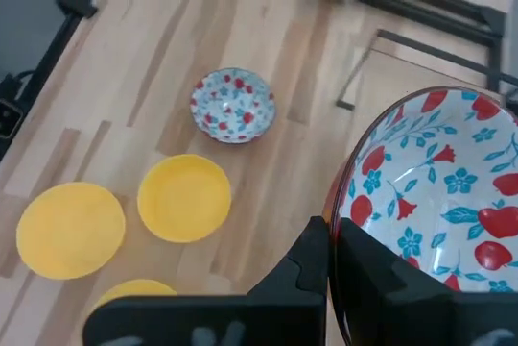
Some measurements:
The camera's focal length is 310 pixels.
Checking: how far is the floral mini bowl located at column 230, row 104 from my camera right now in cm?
49.6cm.
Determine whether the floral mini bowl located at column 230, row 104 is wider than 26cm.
No.
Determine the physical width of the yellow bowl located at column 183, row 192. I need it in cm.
11.9cm.
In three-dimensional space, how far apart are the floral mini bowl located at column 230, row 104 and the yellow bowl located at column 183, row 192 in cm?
15.6cm.
